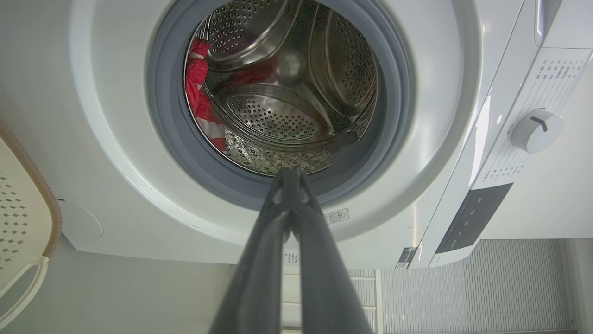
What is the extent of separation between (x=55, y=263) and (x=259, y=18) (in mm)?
723

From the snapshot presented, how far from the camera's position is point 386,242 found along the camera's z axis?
40.5cm

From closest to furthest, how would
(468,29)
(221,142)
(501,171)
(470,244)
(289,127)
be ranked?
(468,29)
(501,171)
(470,244)
(221,142)
(289,127)

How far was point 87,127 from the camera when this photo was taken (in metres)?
0.304

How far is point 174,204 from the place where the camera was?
39.5cm

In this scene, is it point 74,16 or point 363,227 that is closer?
point 74,16

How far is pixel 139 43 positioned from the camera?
10.51 inches

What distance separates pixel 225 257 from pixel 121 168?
243 millimetres

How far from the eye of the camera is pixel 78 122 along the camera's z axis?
300 millimetres

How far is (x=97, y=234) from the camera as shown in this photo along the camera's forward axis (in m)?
0.433

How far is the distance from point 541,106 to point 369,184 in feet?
0.791

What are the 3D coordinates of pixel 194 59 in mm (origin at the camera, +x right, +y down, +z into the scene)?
(-162, -165, 367)

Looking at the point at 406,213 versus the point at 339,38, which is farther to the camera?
the point at 339,38

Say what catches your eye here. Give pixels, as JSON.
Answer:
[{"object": "clothes", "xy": [198, 87]}]

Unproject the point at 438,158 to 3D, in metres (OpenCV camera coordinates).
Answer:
(0.203, -0.003, 0.319)

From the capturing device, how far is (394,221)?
375 millimetres

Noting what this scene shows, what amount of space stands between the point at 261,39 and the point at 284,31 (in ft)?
0.215

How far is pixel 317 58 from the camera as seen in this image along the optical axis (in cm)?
62.1
